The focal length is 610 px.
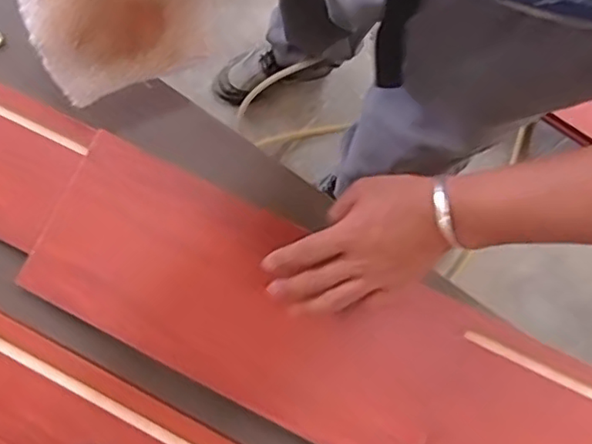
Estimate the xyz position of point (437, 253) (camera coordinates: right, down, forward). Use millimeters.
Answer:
(114, 22, 539)

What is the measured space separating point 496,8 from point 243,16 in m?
0.815

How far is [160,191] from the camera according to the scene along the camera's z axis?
1.883ft

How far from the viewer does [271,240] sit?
0.567 metres

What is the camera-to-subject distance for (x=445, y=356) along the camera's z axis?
62.5 centimetres

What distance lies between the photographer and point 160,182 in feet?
1.889

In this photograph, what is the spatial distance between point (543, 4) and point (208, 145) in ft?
1.107

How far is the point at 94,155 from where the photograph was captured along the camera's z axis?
1.880 feet

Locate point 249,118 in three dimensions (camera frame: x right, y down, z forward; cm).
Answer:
(-9.4, -20.8, 118.9)

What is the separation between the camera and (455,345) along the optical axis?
0.623 metres

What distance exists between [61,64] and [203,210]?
18.7cm

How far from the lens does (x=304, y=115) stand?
1.214 metres

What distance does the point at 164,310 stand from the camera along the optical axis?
22.12 inches

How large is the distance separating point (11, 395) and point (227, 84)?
0.825 metres

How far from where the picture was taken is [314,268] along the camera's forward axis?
1.746ft

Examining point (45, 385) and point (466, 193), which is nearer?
point (466, 193)

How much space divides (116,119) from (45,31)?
17.7 cm

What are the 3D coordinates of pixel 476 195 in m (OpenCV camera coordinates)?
(0.139, -0.025, 0.510)

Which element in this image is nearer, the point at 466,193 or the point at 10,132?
the point at 466,193

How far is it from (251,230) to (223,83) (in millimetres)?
760
